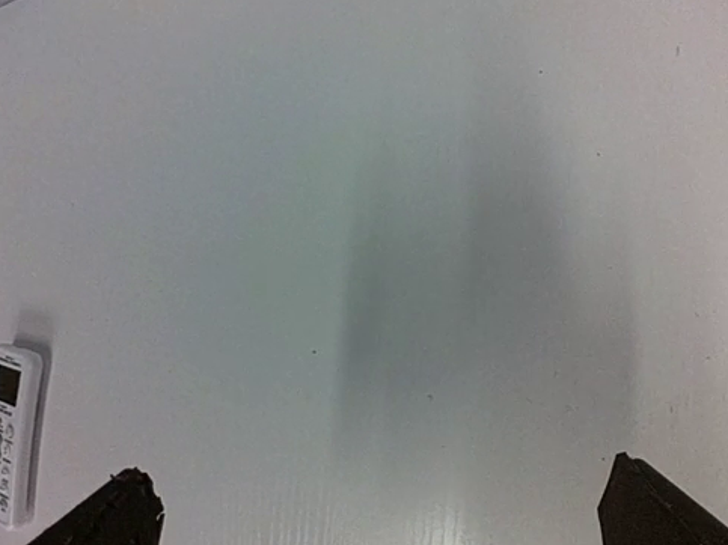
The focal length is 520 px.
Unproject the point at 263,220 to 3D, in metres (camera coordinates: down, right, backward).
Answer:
(-0.031, -0.061, -0.308)

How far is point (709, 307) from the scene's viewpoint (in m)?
0.233

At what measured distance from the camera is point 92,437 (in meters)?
0.296

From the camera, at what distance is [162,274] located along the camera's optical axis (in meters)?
0.315

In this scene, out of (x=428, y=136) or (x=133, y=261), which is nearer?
(x=428, y=136)

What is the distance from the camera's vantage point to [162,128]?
350 millimetres

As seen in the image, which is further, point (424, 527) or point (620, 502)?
point (424, 527)

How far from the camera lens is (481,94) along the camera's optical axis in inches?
11.70

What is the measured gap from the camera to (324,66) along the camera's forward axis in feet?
1.084

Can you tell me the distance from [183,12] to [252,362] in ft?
0.995

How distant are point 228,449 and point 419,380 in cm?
11.4

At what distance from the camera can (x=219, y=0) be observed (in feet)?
1.243

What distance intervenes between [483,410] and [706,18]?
0.304 meters

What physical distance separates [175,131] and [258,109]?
6.6cm

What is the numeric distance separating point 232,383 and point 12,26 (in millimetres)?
520

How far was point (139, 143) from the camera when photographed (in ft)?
1.154

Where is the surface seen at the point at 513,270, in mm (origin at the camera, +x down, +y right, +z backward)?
(-1, 78, -264)

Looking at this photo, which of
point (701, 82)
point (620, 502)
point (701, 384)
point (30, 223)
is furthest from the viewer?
point (30, 223)

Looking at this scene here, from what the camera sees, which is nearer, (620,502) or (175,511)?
(620,502)

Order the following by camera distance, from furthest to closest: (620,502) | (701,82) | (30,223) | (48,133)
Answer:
(48,133)
(30,223)
(701,82)
(620,502)

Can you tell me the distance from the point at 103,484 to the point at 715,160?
0.425m

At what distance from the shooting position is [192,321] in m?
0.300

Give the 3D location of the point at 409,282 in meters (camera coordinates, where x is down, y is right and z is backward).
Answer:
(0.005, 0.024, -0.276)
